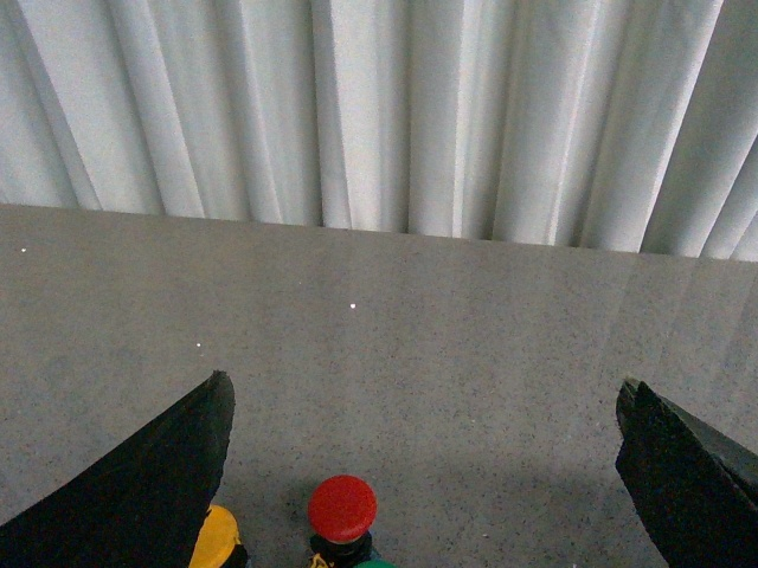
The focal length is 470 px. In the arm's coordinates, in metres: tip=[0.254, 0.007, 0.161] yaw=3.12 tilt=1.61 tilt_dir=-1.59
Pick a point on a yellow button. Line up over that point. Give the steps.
Yellow button: at (217, 537)
Spot straight below the gripper: below the image
Offset right in the image ≈ -0.090 m
Offset up in the image ≈ 0.075 m
Image right, in the arm's axes = (cos(yaw), sin(yaw)) = (cos(3.12), sin(3.12)) = (-1.000, 0.022)
Image up, in the arm's axes = (-sin(yaw), cos(yaw)) = (-0.022, -1.000)
Move = offset right × image right + offset up × image up = -0.090 × (-1.000, 0.022) + 0.075 × (-0.022, -1.000) = (0.088, -0.077) m
New position = tip + move = (0.254, 0.007) + (0.088, -0.077) = (0.342, -0.070) m
Length of the move = √(0.088² + (-0.077)²) = 0.117 m
Lined up already (within 0.02 m)? 0.117 ≥ 0.02, so no
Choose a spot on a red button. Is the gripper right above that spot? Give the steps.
Red button: at (344, 509)
Spot straight below the gripper: below the image
Offset right in the image ≈ -0.025 m
Offset up in the image ≈ 0.091 m
Image right, in the arm's axes = (cos(yaw), sin(yaw)) = (cos(3.12), sin(3.12)) = (-1.000, 0.022)
Image up, in the arm's axes = (-sin(yaw), cos(yaw)) = (-0.022, -1.000)
Move = offset right × image right + offset up × image up = -0.025 × (-1.000, 0.022) + 0.091 × (-0.022, -1.000) = (0.023, -0.092) m
New position = tip + move = (0.254, 0.007) + (0.023, -0.092) = (0.277, -0.085) m
Length of the move = √(0.023² + (-0.092)²) = 0.095 m
Lined up (within 0.02 m)? 0.095 ≥ 0.02, so no
